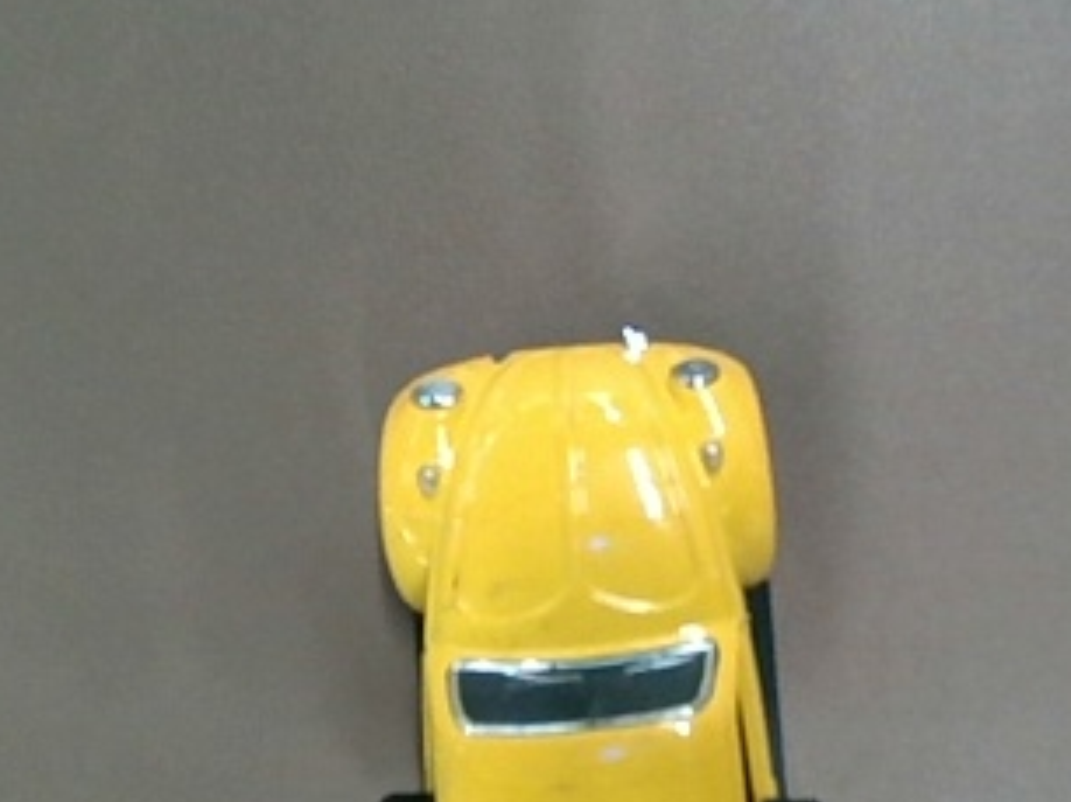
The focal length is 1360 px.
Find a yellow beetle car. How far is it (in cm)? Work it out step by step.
Pixel: (575, 499)
Endpoints: (427, 781), (775, 743)
Apparent size = √((775 − 427)² + (781 − 743)²) = 350 px
Physical size ≈ 4.0 cm
Distance from the camera = focal length × physical size / apparent size = 1360 × 4.0 / 350 = 15.5 cm
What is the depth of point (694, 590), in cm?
15.3
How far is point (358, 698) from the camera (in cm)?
18.2
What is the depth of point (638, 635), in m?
0.150
